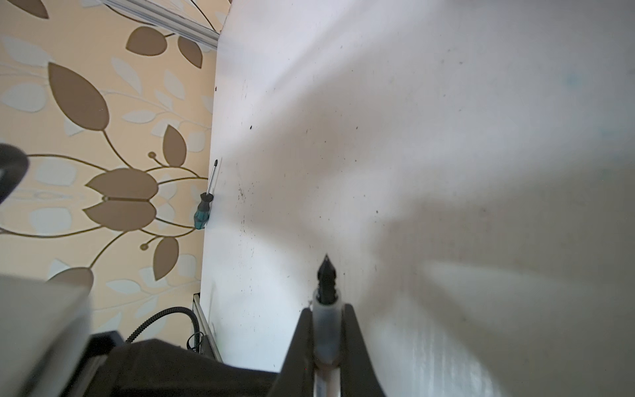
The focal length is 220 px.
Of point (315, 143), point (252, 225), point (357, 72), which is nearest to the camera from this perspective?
point (357, 72)

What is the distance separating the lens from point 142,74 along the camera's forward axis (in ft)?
1.968

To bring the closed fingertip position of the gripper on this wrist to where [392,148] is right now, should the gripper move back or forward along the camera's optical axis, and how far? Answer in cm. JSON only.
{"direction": "forward", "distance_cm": 3.1}

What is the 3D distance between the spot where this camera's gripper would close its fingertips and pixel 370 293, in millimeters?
49

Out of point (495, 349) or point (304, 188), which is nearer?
point (495, 349)

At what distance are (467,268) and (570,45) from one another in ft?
0.262

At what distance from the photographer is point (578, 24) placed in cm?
7.1

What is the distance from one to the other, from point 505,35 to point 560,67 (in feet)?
0.078

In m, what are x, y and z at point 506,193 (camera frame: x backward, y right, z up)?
(-0.083, 0.068, 0.000)

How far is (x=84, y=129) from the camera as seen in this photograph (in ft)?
1.747

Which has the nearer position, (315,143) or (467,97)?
(467,97)

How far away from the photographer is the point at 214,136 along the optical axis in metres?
0.582

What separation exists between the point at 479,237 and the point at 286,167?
0.182m

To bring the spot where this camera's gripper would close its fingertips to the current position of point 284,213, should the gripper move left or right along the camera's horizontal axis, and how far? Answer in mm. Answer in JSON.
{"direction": "left", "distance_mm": 42}

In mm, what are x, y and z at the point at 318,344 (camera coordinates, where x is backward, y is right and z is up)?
(-78, -3, -49)

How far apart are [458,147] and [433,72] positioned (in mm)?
39

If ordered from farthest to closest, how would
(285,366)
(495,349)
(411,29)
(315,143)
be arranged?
(315,143), (411,29), (495,349), (285,366)

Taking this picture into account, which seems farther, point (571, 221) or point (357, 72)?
point (357, 72)

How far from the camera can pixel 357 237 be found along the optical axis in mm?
144

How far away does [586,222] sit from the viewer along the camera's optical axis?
0.221 feet

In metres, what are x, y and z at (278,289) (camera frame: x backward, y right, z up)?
(-0.231, -0.049, -0.095)

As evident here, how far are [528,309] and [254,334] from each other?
0.282 m

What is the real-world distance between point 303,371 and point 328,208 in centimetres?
11.4

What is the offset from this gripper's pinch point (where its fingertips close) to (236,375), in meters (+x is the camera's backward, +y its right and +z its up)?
(-0.013, -0.042, -0.032)

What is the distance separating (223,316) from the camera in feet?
1.311

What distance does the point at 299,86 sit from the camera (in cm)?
22.2

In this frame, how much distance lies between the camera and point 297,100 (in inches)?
8.79
